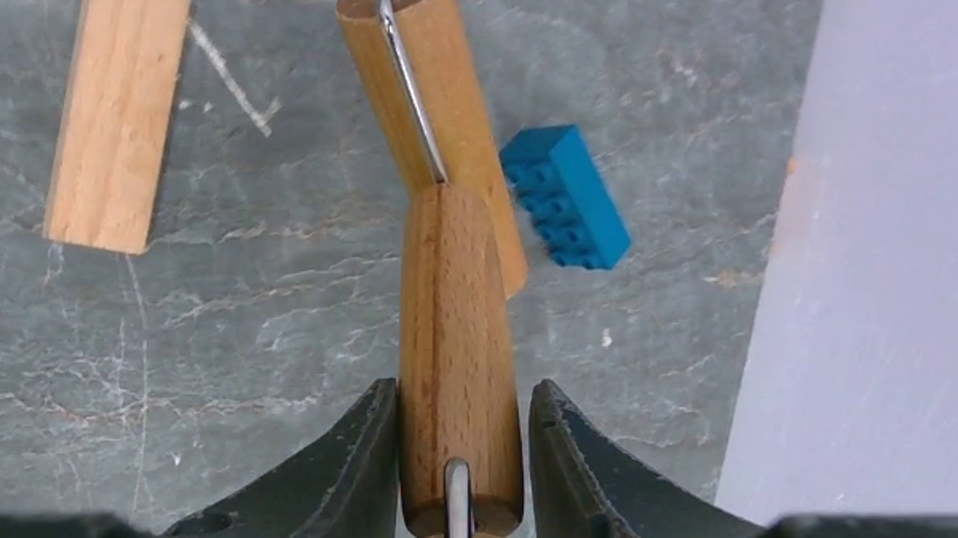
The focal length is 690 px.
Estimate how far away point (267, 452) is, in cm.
24.2
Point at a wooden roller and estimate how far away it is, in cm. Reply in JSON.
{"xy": [459, 387], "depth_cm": 13.3}
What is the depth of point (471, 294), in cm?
14.8
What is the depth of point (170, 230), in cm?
21.1
